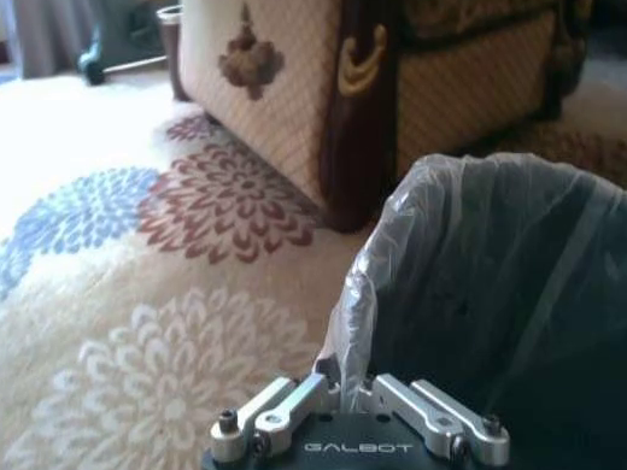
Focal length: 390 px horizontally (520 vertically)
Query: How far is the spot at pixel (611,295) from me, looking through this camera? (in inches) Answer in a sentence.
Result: The spot at pixel (611,295) has a depth from the camera of 8.6 inches.
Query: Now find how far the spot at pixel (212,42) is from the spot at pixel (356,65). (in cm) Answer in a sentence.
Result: The vector from the spot at pixel (356,65) to the spot at pixel (212,42) has a length of 58.1 centimetres.
